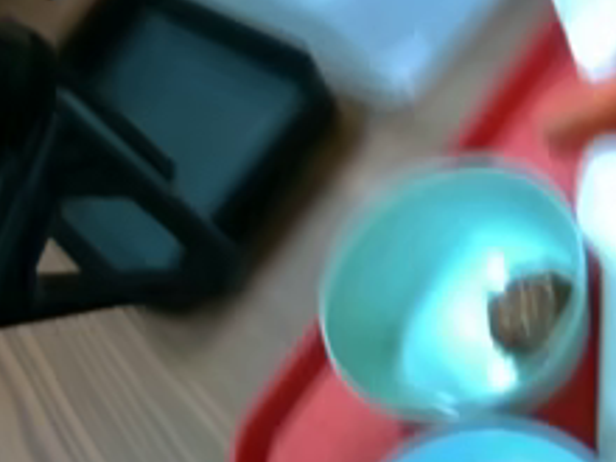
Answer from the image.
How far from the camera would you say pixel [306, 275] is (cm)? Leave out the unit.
50.4

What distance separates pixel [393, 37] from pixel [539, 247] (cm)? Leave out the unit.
14.6

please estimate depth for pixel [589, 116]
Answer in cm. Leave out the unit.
43.5

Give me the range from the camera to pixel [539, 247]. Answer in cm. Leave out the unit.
42.6

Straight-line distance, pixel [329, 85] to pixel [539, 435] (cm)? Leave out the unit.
26.4

